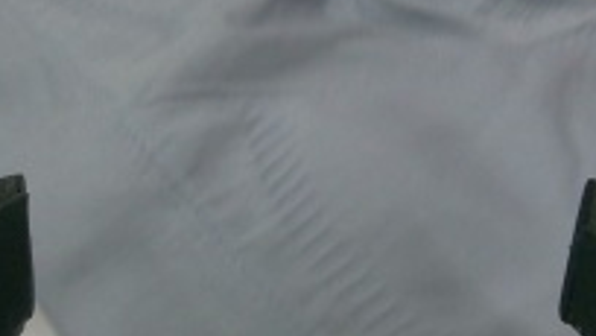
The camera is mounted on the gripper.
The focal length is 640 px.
Operator: the depth at the spot at 410,279? Answer in millimetres. Number only.
Robot: 199
Operator: Please estimate how far the spot at 460,56 lies from the spot at 457,325. Answer in millimetres. Number only.
Robot: 119
Operator: I want to know how far the spot at 115,200 is from the camera. Answer in millimetres. Number only.
Robot: 203
Operator: Distance of the spot at 305,27 from the lens? Answer in millimetres. Number only.
Robot: 248
